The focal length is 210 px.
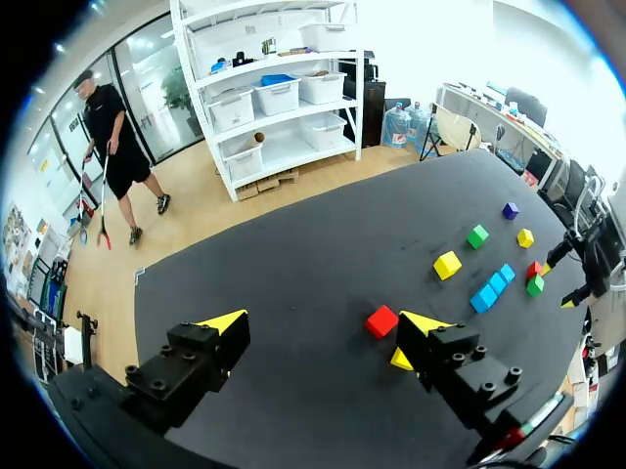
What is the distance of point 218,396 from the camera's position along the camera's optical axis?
196 mm

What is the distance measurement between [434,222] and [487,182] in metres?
0.302

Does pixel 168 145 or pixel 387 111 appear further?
pixel 168 145

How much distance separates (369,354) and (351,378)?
0.040 metres

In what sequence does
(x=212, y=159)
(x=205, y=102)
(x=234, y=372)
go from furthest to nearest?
(x=212, y=159) > (x=205, y=102) > (x=234, y=372)

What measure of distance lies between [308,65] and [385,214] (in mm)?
1725

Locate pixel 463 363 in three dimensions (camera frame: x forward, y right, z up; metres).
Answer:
(0.051, 0.051, -0.045)

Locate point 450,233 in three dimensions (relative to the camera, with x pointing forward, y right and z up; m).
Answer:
(0.341, 0.245, 0.011)

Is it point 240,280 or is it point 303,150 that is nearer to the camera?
point 240,280

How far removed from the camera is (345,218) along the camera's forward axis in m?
0.373

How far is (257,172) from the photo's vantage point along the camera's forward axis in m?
1.459

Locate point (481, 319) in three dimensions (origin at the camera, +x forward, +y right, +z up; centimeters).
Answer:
(23.6, 25.4, -13.0)

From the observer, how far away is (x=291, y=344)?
24.7cm

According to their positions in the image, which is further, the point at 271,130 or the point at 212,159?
the point at 212,159

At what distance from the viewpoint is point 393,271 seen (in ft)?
1.000

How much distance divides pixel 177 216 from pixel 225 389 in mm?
1778

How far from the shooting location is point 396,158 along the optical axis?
177.1 cm

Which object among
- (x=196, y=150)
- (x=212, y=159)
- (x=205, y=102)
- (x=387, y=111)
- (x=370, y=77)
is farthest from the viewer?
(x=196, y=150)

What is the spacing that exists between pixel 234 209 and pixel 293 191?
19.20 inches

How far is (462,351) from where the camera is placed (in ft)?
0.194

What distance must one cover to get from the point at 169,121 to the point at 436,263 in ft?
11.225

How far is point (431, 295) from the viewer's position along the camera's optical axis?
0.899ft

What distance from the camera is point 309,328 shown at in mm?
260
